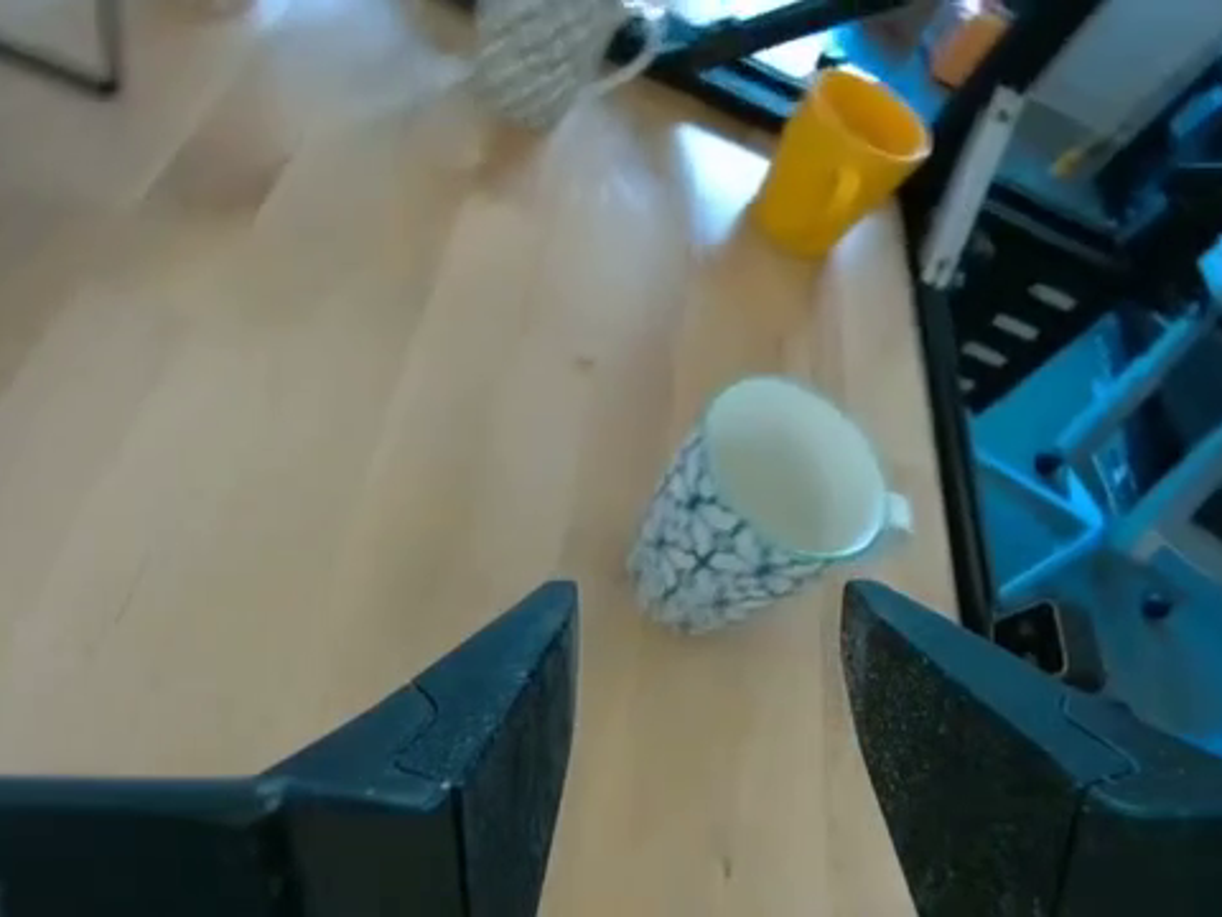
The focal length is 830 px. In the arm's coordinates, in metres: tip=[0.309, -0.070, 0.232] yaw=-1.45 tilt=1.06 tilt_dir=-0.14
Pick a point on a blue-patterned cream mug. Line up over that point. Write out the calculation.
Blue-patterned cream mug: pixel (752, 467)
Spot straight below the gripper: (376, 905)
Offset right in the image ≈ 0.107 m
Offset up in the image ≈ 0.155 m
Image right, in the arm's axes = (cos(yaw), sin(yaw)) = (cos(-1.45), sin(-1.45)) = (0.121, -0.993)
Image up, in the arm's axes = (-sin(yaw), cos(yaw)) = (0.993, 0.121)
Move = offset right * image right + offset up * image up = 0.107 * (0.121, -0.993) + 0.155 * (0.993, 0.121) = (0.167, -0.087) m
New position = tip + move = (0.309, -0.070) + (0.167, -0.087) = (0.476, -0.157) m
Distance to move = sqrt(0.167^2 + (-0.087)^2) = 0.188 m
Already lined up (within 0.02 m)? 0.188 >= 0.02, so no
